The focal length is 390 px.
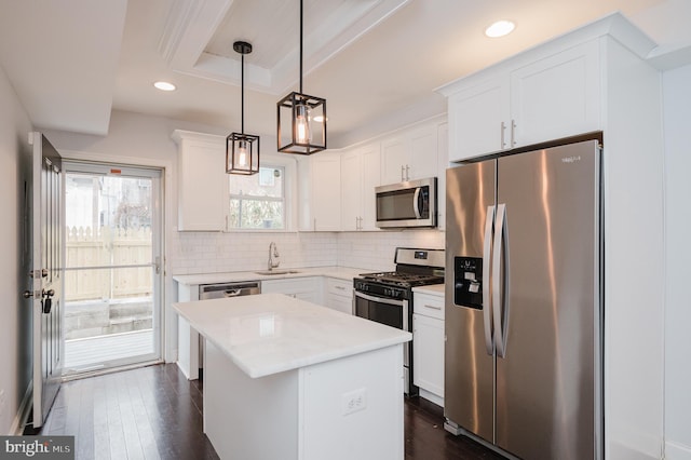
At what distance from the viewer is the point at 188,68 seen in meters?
2.83

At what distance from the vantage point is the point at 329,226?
468 cm

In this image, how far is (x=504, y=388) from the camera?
228 centimetres

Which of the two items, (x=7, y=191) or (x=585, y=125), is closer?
(x=585, y=125)

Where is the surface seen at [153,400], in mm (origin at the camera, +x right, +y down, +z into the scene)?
(-1571, 1394, 3207)

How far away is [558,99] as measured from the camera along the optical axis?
2.07 meters

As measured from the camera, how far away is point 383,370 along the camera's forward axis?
5.58 feet

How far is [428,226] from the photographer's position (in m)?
3.43

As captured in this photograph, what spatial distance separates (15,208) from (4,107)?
2.52ft

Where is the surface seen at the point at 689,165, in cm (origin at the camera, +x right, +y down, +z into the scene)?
(196, -37, 222)

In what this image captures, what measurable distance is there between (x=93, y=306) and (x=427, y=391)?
335 centimetres

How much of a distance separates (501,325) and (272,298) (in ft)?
4.83

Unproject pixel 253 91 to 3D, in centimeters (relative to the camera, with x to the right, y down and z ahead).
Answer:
(-79, -118, 333)

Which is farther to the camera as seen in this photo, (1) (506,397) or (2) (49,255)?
(2) (49,255)

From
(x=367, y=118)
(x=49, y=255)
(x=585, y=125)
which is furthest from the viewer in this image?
(x=367, y=118)

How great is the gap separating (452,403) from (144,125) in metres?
3.85

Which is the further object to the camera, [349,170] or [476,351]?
[349,170]

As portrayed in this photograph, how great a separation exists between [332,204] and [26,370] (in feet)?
10.4

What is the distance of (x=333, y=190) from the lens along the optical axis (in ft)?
15.3

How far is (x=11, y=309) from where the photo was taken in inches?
101

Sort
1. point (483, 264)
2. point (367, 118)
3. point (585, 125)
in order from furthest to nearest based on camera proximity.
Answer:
point (367, 118)
point (483, 264)
point (585, 125)

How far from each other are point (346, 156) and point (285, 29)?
2113 mm

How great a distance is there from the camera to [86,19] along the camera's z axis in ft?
5.49
